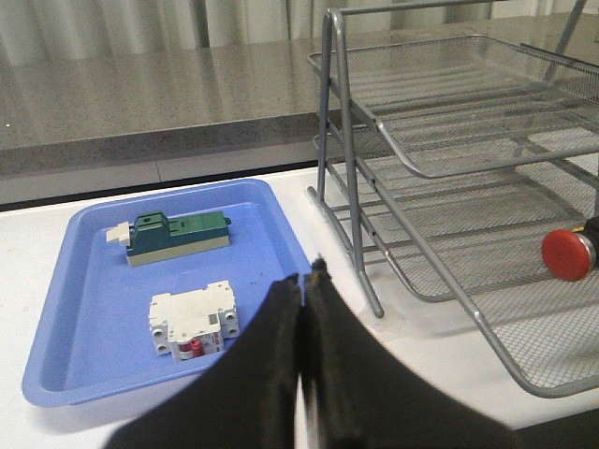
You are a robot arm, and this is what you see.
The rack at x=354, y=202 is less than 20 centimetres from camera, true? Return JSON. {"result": false}
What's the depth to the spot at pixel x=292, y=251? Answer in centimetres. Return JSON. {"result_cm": 49.2}
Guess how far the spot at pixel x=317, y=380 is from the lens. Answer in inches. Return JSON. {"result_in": 3.2}
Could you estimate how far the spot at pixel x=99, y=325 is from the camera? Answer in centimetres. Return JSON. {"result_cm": 45.5}
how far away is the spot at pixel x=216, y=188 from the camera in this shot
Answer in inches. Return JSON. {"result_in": 24.8}
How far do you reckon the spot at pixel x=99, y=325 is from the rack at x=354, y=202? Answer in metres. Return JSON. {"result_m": 0.278}
